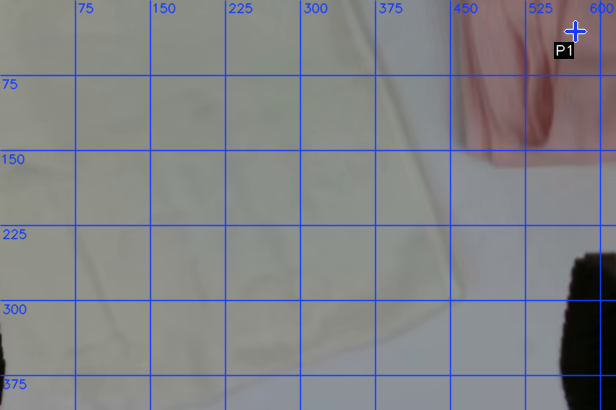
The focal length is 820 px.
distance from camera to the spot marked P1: 14 inches.
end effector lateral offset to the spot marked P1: 5 inches to the right.
